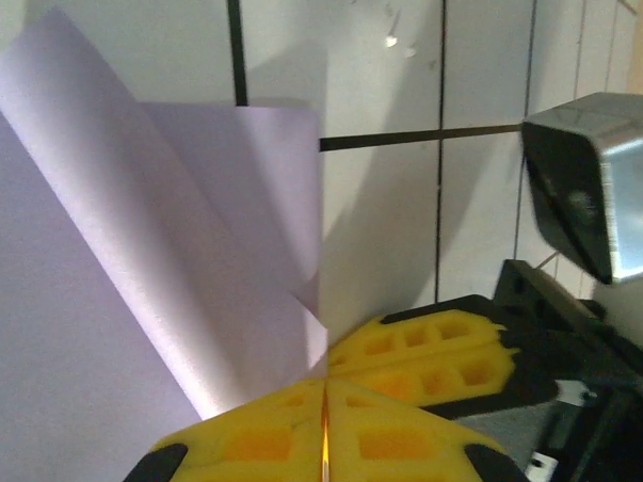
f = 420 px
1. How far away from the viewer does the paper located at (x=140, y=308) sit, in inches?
3.4 in
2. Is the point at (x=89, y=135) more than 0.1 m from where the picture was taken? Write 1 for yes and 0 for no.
0
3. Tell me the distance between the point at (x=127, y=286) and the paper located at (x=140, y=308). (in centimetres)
0.6 cm
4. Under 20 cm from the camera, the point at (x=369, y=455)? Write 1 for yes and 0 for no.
1
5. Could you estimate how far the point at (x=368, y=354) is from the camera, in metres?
0.135 m
